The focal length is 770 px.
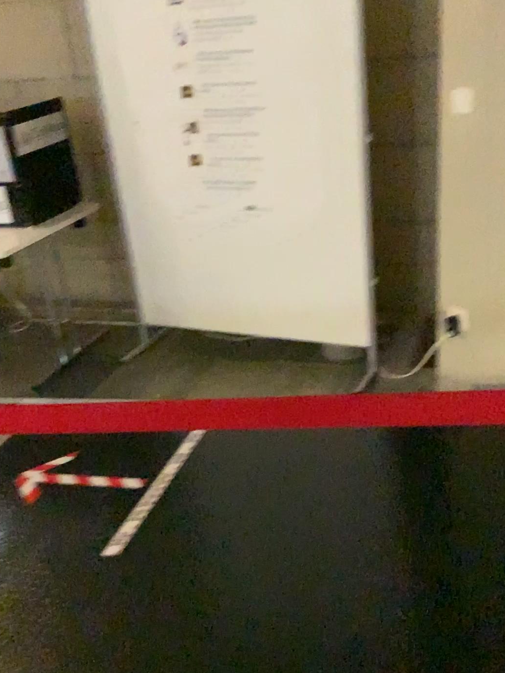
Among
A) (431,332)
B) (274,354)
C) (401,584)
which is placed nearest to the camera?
(401,584)

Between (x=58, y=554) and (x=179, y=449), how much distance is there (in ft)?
2.02

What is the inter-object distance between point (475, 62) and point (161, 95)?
4.49 ft

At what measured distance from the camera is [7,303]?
4667 millimetres

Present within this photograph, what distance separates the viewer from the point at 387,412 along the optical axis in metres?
0.88

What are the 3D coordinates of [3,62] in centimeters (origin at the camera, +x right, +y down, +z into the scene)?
(-133, -147, 416)

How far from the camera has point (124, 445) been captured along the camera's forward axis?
117 inches

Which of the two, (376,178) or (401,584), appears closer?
(401,584)

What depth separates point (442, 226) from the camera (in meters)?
2.77

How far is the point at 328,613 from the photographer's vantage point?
2.01m

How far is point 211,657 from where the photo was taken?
6.35 feet

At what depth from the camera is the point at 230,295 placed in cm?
357

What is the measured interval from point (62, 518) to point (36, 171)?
192 centimetres

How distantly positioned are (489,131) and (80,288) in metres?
2.70

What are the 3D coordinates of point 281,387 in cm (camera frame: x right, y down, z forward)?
(13, 22, 338)

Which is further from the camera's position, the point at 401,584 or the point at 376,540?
the point at 376,540

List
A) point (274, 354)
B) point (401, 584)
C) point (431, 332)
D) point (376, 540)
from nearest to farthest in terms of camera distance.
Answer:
1. point (401, 584)
2. point (376, 540)
3. point (431, 332)
4. point (274, 354)

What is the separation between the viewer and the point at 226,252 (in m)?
3.48

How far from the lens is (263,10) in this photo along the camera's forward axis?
296 cm

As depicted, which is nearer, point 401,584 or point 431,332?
point 401,584

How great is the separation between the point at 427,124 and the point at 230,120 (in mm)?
879

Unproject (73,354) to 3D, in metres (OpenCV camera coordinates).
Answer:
(-0.93, 0.09, 4.03)

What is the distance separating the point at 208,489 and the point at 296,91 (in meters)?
1.57
